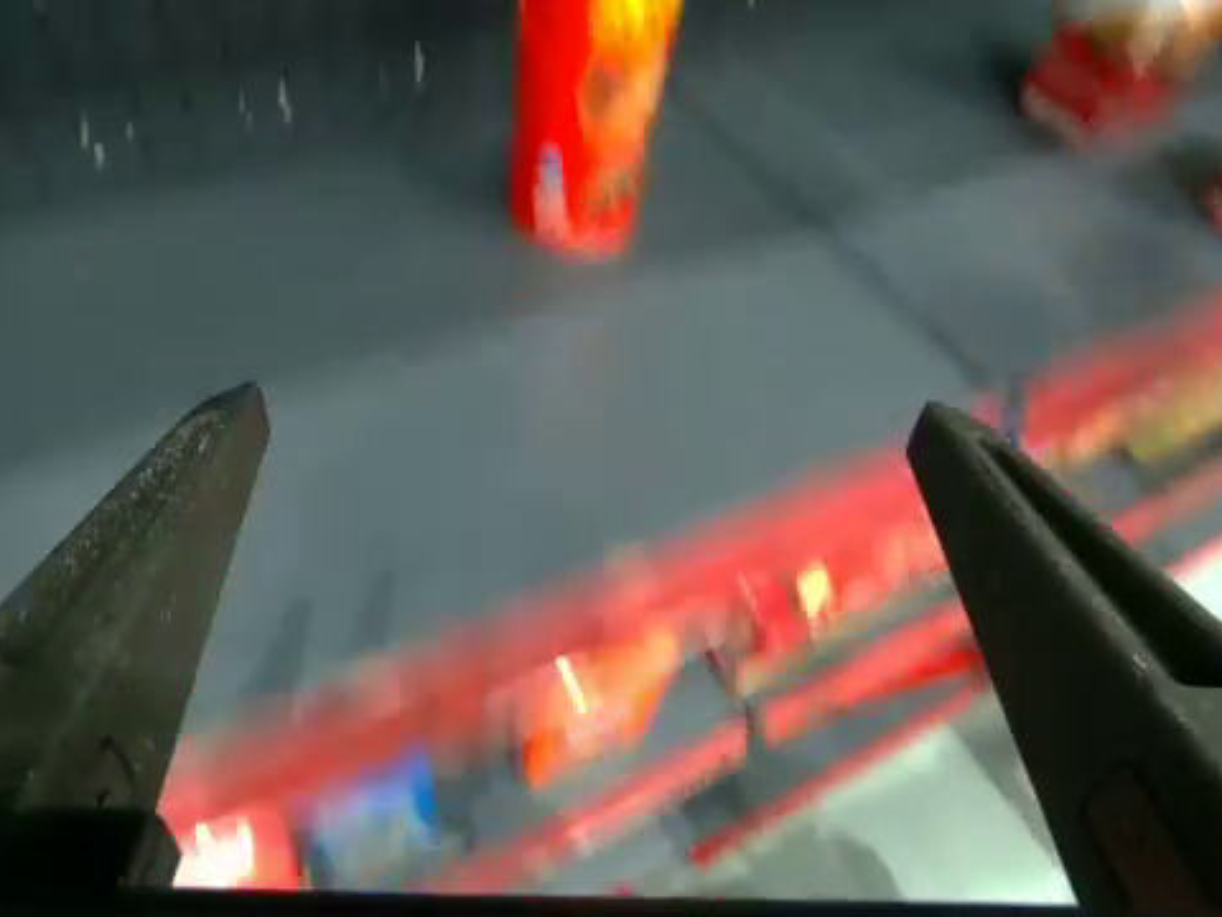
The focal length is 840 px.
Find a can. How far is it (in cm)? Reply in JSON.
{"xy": [591, 42], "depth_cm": 33.7}
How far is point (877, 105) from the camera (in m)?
0.494
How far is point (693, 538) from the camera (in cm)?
31.5
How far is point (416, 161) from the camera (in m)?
0.433
